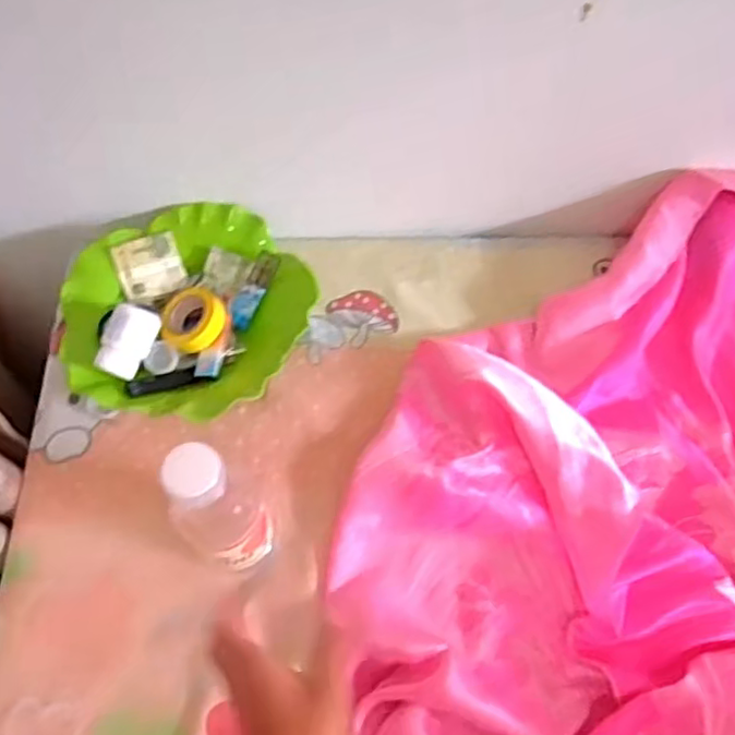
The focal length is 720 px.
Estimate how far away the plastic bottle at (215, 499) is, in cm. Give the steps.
Opposite edges: (166, 454), (257, 562)
Actual size ≈ 10.6 cm
Apparent size = √((257 - 166)² + (562 - 454)²) = 141 px
Depth = focal length × actual size / apparent size = 720 × 10.6 / 141 = 54.1 cm
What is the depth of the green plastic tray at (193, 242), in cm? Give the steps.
Opposite edges: (58, 303), (315, 303)
Actual size ≈ 25.0 cm
Apparent size = 315 - 58 = 257 px
Depth = focal length × actual size / apparent size = 720 × 25.0 / 257 = 70.0 cm
